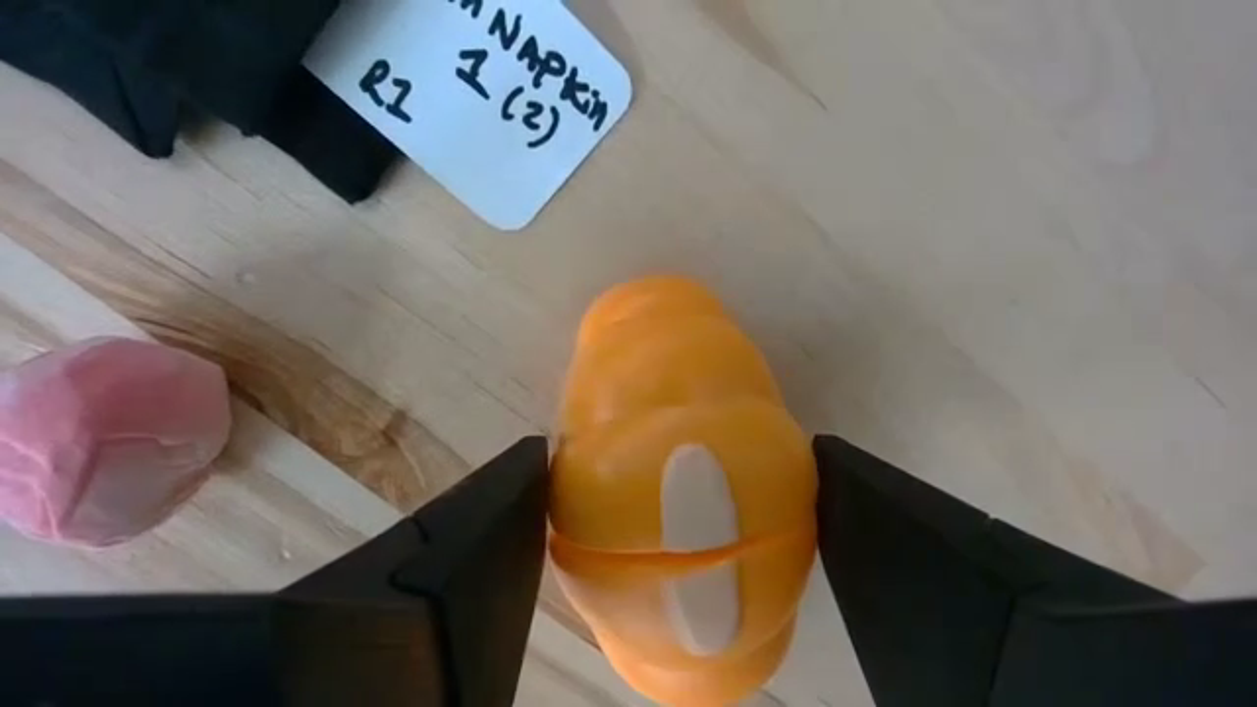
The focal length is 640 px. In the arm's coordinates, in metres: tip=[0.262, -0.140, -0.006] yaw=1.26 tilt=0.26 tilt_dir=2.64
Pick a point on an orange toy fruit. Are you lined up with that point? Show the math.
Orange toy fruit: pixel (682, 491)
Where the gripper would land: (691, 470)
Gap right in the picture: about -0.005 m
Gap up in the picture: about 0.003 m
Picture right, in the arm's axes = (cos(yaw), sin(yaw)) = (cos(1.26), sin(1.26)) = (0.306, 0.952)
Picture up, in the arm's axes = (-sin(yaw), cos(yaw)) = (-0.952, 0.306)
Move = gap right * picture right + gap up * picture up = -0.005 * (0.306, 0.952) + 0.003 * (-0.952, 0.306) = (-0.004, -0.004) m
Goal = tip + move = (0.262, -0.140) + (-0.004, -0.004) = (0.258, -0.144) m
Distance to move = sqrt((-0.004)^2 + (-0.004)^2) = 0.006 m
Lined up (within 0.02 m)? 0.006 < 0.02, so yes
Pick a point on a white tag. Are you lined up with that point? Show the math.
White tag: pixel (482, 79)
Where the gripper would land: (691, 470)
Gap right in the picture: about -0.035 m
Gap up in the picture: about 0.066 m
Picture right, in the arm's axes = (cos(yaw), sin(yaw)) = (cos(1.26), sin(1.26)) = (0.306, 0.952)
Picture up, in the arm's axes = (-sin(yaw), cos(yaw)) = (-0.952, 0.306)
Move = gap right * picture right + gap up * picture up = -0.035 * (0.306, 0.952) + 0.066 * (-0.952, 0.306) = (-0.074, -0.013) m
Goal = tip + move = (0.262, -0.140) + (-0.074, -0.013) = (0.188, -0.153) m
Distance to move = sqrt((-0.074)^2 + (-0.013)^2) = 0.075 m
Lined up (within 0.02 m)? 0.075 >= 0.02, so no
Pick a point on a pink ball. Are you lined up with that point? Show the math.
Pink ball: pixel (114, 403)
Where the gripper would land: (691, 470)
Gap right in the picture: about -0.083 m
Gap up in the picture: about 0.014 m
Picture right, in the arm's axes = (cos(yaw), sin(yaw)) = (cos(1.26), sin(1.26)) = (0.306, 0.952)
Picture up, in the arm's axes = (-sin(yaw), cos(yaw)) = (-0.952, 0.306)
Move = gap right * picture right + gap up * picture up = -0.083 * (0.306, 0.952) + 0.014 * (-0.952, 0.306) = (-0.039, -0.075) m
Goal = tip + move = (0.262, -0.140) + (-0.039, -0.075) = (0.223, -0.215) m
Distance to move = sqrt((-0.039)^2 + (-0.075)^2) = 0.085 m
Lined up (within 0.02 m)? 0.085 >= 0.02, so no
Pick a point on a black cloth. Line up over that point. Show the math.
Black cloth: pixel (154, 59)
Where the gripper would land: (691, 470)
Gap right in the picture: about -0.084 m
Gap up in the picture: about 0.065 m
Picture right, in the arm's axes = (cos(yaw), sin(yaw)) = (cos(1.26), sin(1.26)) = (0.306, 0.952)
Picture up, in the arm's axes = (-sin(yaw), cos(yaw)) = (-0.952, 0.306)
Move = gap right * picture right + gap up * picture up = -0.084 * (0.306, 0.952) + 0.065 * (-0.952, 0.306) = (-0.088, -0.060) m
Goal = tip + move = (0.262, -0.140) + (-0.088, -0.060) = (0.174, -0.200) m
Distance to move = sqrt((-0.088)^2 + (-0.060)^2) = 0.107 m
Lined up before the move (within 0.02 m)? 0.107 >= 0.02, so no
